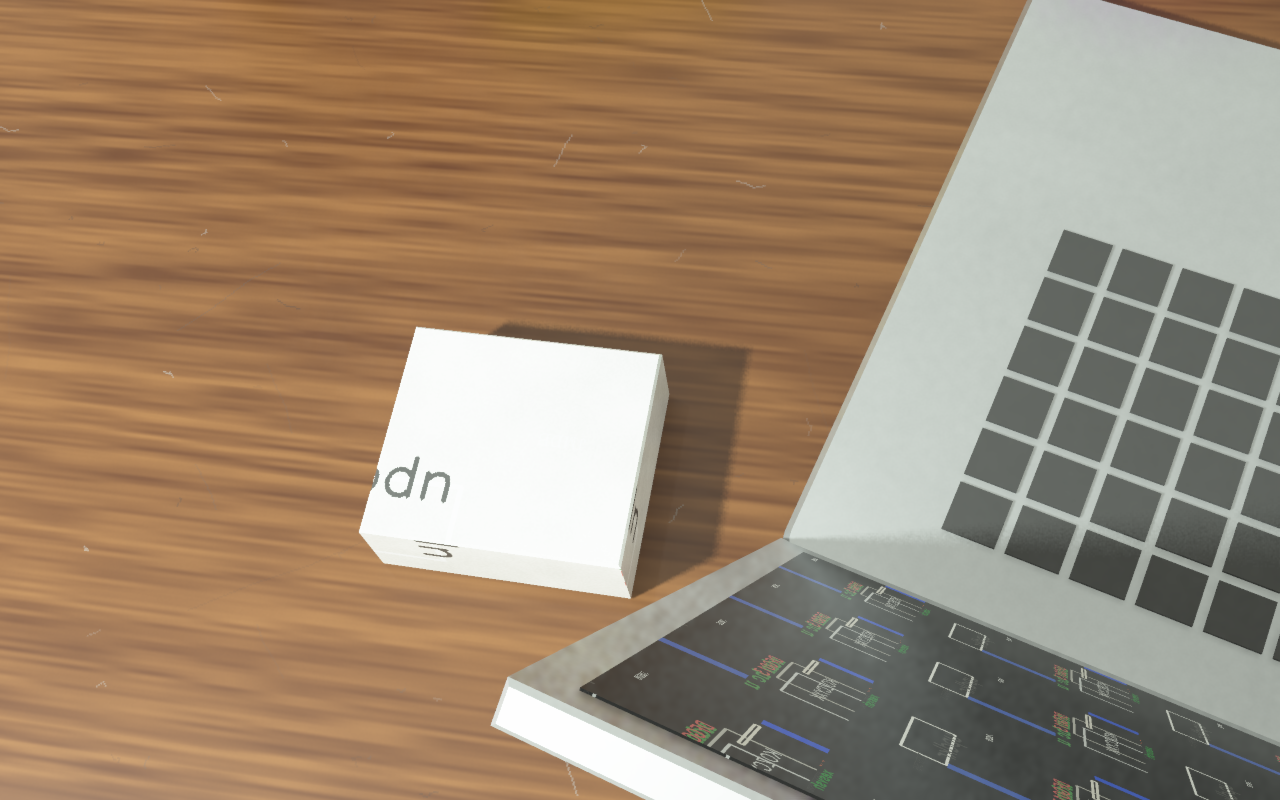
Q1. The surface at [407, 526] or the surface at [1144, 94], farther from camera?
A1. the surface at [1144, 94]

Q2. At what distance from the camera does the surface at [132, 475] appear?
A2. approx. 453 millimeters

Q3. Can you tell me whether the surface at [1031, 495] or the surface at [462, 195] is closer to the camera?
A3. the surface at [1031, 495]

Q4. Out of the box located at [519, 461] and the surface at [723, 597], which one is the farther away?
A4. the box located at [519, 461]

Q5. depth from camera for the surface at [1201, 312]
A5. approx. 426 millimeters

